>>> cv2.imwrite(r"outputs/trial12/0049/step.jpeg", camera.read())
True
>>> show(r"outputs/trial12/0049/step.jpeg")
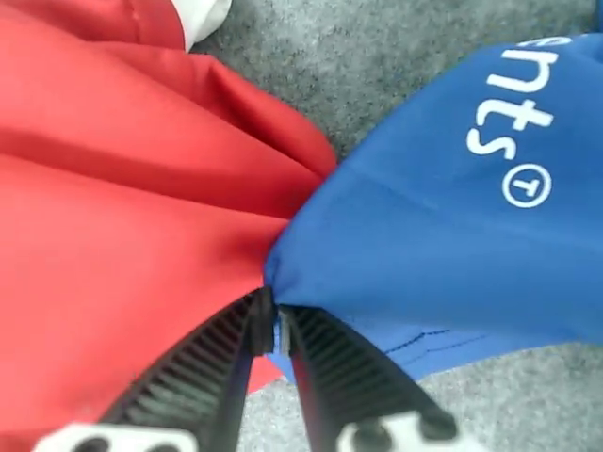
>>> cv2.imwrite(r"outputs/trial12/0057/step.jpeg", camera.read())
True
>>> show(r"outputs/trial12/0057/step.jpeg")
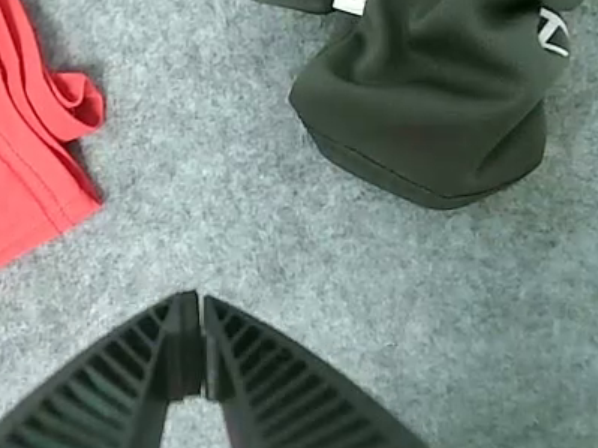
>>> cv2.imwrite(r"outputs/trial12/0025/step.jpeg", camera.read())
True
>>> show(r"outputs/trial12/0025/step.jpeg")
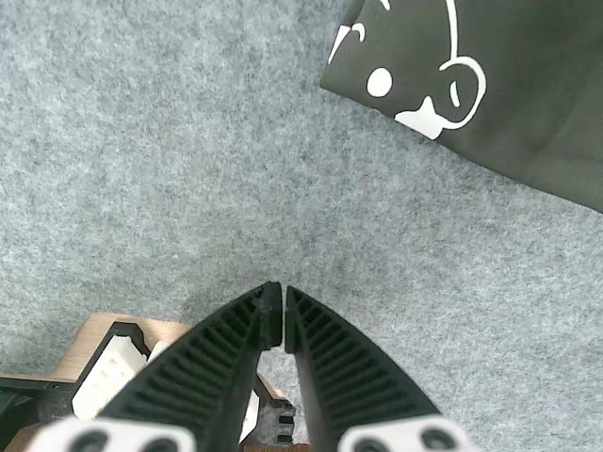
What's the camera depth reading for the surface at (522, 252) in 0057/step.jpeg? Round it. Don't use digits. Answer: twenty-four centimetres
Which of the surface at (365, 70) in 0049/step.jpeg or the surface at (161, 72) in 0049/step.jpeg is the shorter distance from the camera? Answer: the surface at (161, 72) in 0049/step.jpeg
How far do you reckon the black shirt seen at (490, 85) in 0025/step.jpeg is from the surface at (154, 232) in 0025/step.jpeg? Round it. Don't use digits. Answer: eighteen centimetres
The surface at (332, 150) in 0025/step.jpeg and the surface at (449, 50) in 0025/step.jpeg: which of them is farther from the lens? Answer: the surface at (332, 150) in 0025/step.jpeg
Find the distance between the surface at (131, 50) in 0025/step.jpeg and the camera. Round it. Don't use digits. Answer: nineteen centimetres
